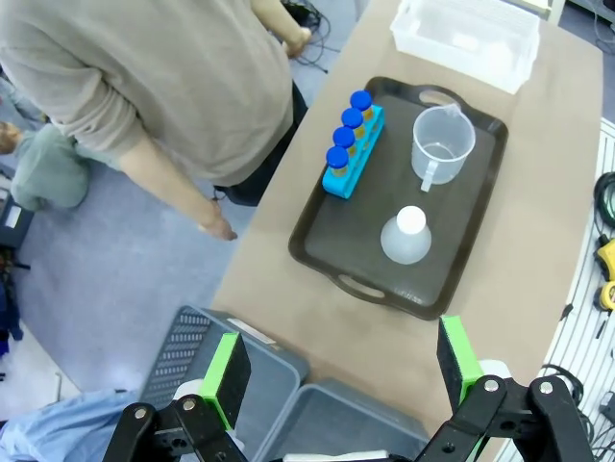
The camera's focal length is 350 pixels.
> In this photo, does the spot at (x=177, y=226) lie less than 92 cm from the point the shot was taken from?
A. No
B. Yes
A.
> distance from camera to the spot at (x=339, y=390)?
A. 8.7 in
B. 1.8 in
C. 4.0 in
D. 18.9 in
D.
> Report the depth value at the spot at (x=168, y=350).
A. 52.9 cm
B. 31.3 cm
A.
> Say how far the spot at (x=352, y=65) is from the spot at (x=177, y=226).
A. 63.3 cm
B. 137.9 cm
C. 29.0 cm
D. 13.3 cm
B.
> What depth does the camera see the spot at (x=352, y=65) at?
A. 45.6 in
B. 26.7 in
B.
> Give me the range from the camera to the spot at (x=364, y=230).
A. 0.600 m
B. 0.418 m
A.
